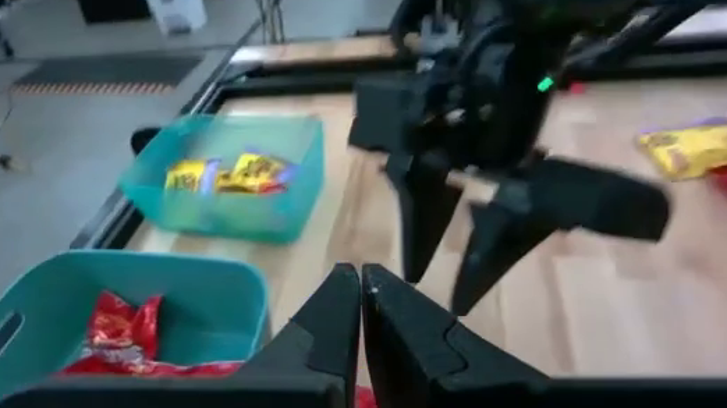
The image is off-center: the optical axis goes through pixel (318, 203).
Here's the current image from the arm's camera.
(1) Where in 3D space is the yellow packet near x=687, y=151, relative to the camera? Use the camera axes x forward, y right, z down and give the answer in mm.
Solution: (412, 340, -48)
